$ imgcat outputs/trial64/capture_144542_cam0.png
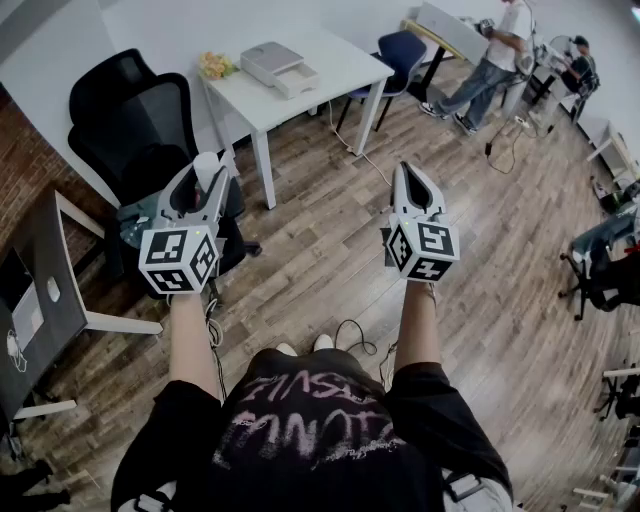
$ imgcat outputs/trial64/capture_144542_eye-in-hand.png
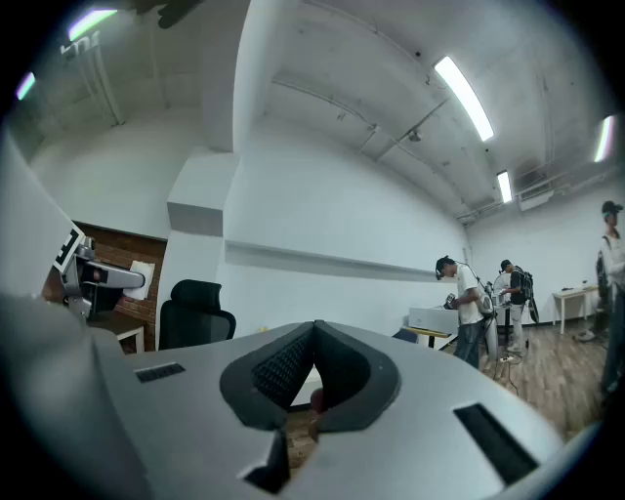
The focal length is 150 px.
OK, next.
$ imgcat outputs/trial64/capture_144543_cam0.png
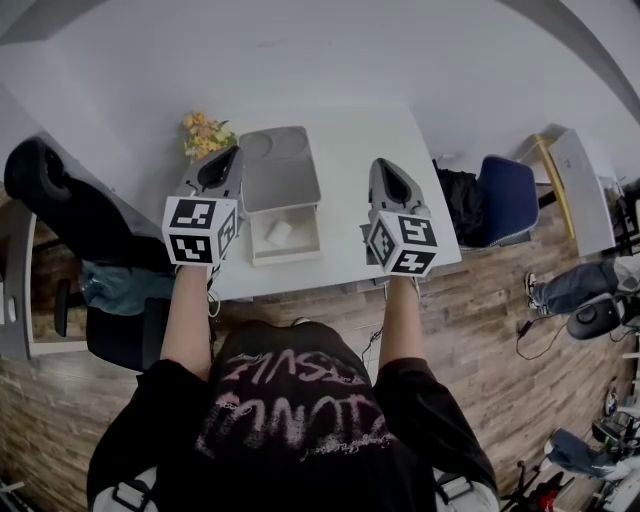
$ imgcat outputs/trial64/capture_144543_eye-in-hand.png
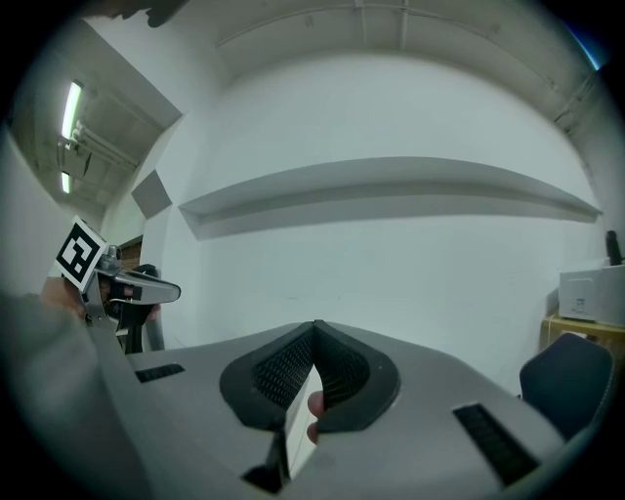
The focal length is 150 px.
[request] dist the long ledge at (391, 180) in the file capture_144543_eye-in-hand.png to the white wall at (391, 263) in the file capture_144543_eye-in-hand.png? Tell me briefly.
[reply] Best guess: 1.1 ft.
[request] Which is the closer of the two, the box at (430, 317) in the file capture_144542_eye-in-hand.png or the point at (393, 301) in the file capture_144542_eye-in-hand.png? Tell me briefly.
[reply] Should be the box at (430, 317) in the file capture_144542_eye-in-hand.png.
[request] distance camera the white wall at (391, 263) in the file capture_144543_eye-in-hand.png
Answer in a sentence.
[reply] It's about 1.6 ft away.
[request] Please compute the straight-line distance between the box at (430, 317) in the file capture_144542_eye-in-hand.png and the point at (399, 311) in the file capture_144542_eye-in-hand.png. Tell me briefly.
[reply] Somewhere around 1.3 ft.
